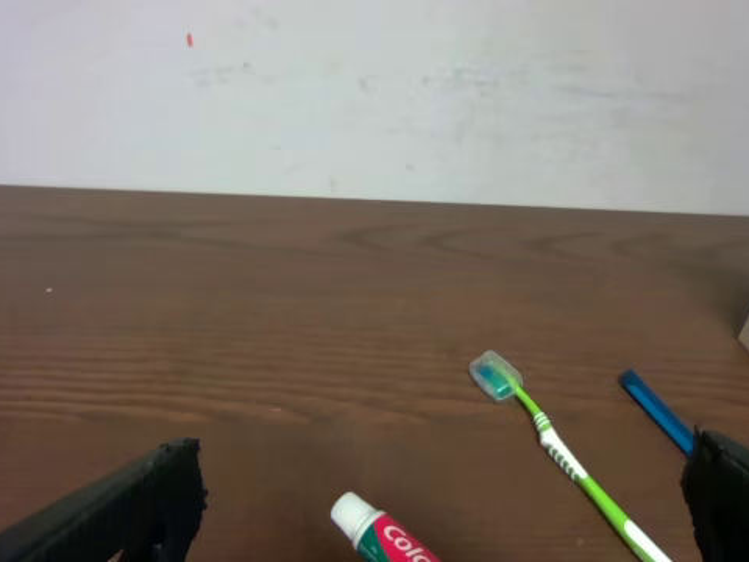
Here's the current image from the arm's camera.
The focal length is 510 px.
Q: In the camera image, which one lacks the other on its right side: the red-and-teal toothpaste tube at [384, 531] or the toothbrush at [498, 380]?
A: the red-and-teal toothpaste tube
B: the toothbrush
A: B
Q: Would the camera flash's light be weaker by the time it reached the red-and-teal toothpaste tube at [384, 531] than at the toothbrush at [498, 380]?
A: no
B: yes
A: A
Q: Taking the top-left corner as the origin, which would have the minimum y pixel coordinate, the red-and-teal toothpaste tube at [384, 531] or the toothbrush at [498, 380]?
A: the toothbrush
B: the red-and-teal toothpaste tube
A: A
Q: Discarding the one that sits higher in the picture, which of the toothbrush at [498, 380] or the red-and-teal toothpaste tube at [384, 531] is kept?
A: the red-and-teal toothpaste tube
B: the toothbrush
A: A
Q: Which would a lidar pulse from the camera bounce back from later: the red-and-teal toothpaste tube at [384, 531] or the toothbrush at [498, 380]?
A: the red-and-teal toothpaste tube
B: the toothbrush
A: B
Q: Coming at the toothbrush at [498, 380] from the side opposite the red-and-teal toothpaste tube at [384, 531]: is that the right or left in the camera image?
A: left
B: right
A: B
